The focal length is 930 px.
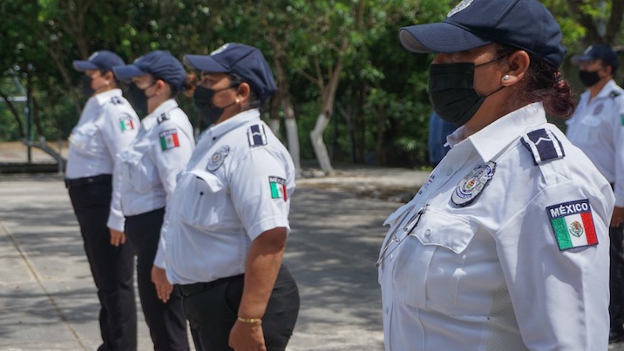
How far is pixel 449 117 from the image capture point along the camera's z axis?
7.22 feet

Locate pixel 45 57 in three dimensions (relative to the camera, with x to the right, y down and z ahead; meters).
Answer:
(-5.66, -2.52, 19.69)

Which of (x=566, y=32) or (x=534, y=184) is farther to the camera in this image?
(x=566, y=32)

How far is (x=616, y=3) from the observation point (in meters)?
12.3

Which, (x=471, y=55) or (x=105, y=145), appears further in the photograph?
(x=105, y=145)

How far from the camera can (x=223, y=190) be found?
349 cm

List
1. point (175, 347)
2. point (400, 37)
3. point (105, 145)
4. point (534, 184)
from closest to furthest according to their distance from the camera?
1. point (534, 184)
2. point (400, 37)
3. point (175, 347)
4. point (105, 145)

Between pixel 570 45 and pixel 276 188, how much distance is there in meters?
17.1

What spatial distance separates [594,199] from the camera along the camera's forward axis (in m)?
1.89

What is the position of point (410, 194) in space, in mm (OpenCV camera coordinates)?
(1603, 313, 15130)

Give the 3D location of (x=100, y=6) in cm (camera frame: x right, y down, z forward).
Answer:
(-430, -344, 1884)

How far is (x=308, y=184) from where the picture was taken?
1809 centimetres

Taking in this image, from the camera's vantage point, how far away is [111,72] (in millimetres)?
5895

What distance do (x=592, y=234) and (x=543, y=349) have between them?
250mm

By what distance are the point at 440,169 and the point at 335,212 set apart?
37.0ft

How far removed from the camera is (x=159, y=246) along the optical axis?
4375mm

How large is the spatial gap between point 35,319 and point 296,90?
16.4 meters

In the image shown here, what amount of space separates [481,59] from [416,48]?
17 centimetres

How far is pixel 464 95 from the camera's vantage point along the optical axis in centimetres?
212

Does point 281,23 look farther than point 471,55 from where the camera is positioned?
Yes

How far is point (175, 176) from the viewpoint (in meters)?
4.72

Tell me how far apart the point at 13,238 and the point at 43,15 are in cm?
783

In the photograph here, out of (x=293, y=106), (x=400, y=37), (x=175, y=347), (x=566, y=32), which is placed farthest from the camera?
(x=293, y=106)
